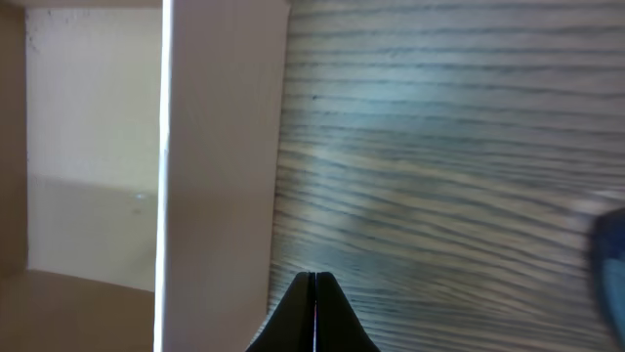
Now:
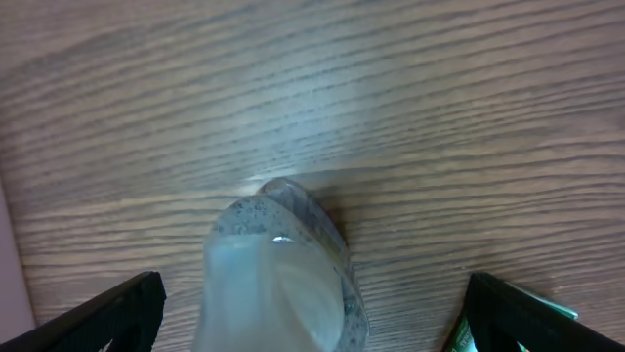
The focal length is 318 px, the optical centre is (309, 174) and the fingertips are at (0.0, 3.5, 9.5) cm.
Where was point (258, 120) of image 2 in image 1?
out of view
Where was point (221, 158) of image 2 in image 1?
[564, 151]
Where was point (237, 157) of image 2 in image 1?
[591, 158]
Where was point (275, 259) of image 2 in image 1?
out of view
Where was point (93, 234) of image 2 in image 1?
[345, 190]
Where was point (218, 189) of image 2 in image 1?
[541, 190]
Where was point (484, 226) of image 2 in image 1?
out of view
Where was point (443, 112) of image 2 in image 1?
out of view
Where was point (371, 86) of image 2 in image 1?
out of view
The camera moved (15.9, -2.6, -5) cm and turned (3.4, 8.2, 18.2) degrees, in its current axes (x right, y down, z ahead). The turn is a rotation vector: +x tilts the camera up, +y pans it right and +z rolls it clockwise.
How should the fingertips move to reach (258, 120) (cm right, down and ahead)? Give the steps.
Match in image 1: out of view, so can't triangulate
Depth by eye: about 22.3 cm
Right of the camera = (x - centre x) * depth / focal length = (258 - 309) * 22.3 / 318 = -3.6 cm
Down from the camera = (y - centre y) * depth / focal length = (120 - 174) * 22.3 / 318 = -3.8 cm
From the fingertips = (right, down, depth) - fingertips = (-3.6, -3.8, 22.3) - (0.0, 3.5, 9.5) = (-3.6, -7.3, 12.8) cm
Between the fingers? no
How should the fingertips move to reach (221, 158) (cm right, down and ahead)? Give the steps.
Match in image 1: (564, 151)
Lens distortion: small
With the camera's turn undone = (564, 151) rotated by (-3.4, -8.2, -18.2) degrees = (481, 107)
Shift in x = 481 - 221 = 260 px
Pixels from centre = 481 - 309 = 172 px
Depth = (focal length * move right - pixels from centre * move ahead) / shift = (318 * 15.9 - 172 * (-5)) / 260 = (5056.2 - (-860)) / 260 = 5916.2 / 260 = 22.8 cm
Right of the camera = (x - centre x) * depth / focal length = (221 - 309) * 22.8 / 318 = -6.3 cm
Down from the camera = (y - centre y) * depth / focal length = (158 - 174) * 22.8 / 318 = -1.1 cm
From the fingertips = (right, down, depth) - fingertips = (-6.3, -1.1, 22.8) - (0.0, 3.5, 9.5) = (-6.3, -4.6, 13.3) cm
Between the fingers? no
